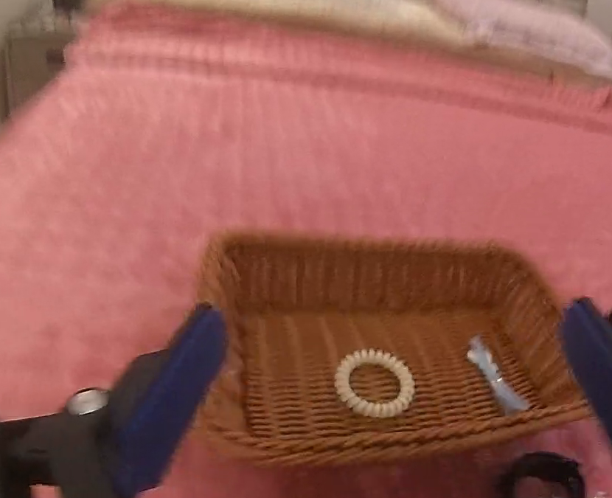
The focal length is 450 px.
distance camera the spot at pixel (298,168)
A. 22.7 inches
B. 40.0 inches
A.
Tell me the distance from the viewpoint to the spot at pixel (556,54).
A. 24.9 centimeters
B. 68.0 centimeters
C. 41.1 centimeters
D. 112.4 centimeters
D.
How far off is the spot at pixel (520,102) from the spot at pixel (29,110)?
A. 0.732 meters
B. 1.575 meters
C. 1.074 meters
C.
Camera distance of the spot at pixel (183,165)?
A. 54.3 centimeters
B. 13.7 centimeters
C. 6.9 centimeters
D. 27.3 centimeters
A.
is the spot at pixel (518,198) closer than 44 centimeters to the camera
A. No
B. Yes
A.
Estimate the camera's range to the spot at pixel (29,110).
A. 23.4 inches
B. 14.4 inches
A.
